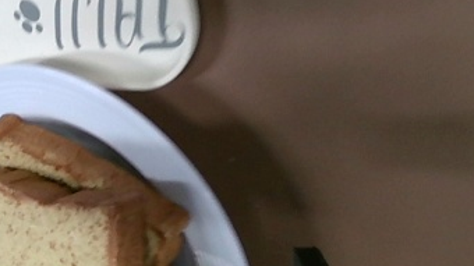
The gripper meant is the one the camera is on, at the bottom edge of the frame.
The side-to-side move that centers the gripper on the plain light-brown bread slice at (56, 252) is 39 millimeters to the left.
The plain light-brown bread slice at (56, 252) sits 242 millimeters from the camera.
